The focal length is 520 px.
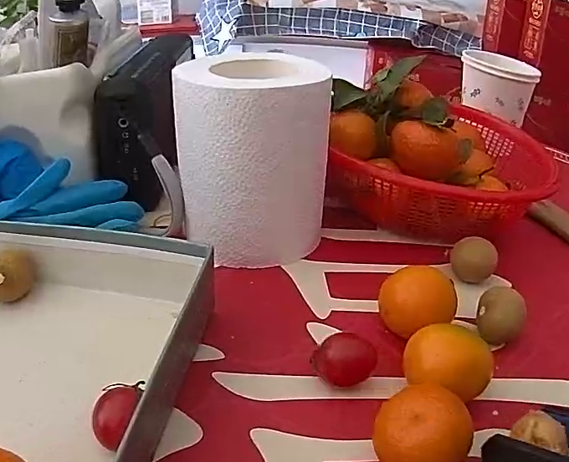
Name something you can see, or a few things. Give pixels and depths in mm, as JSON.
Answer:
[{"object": "grey tray", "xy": [156, 373], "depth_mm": 160}, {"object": "kiwi", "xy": [9, 276], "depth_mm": 223}, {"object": "paper roll", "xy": [252, 159], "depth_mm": 239}]

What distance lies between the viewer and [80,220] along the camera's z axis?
0.880 ft

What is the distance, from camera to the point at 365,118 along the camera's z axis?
303 millimetres

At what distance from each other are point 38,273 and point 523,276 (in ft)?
0.88

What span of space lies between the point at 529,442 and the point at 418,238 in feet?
0.54

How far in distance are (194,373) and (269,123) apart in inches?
4.54

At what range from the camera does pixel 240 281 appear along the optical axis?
0.26 m

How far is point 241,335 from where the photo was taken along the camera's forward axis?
22.8 cm

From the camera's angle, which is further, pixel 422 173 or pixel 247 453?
pixel 422 173

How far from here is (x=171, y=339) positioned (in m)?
0.17

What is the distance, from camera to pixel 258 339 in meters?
0.23

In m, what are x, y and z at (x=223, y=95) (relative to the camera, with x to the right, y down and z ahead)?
(-0.026, -0.061, 0.221)

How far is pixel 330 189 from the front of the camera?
0.35 metres

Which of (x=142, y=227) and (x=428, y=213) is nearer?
(x=428, y=213)

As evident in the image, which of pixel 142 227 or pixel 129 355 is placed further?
pixel 142 227

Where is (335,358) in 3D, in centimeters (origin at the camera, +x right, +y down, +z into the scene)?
(2.1, 5.0, 19.8)

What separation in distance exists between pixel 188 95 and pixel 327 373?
13.9cm

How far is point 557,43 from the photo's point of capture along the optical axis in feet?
4.01
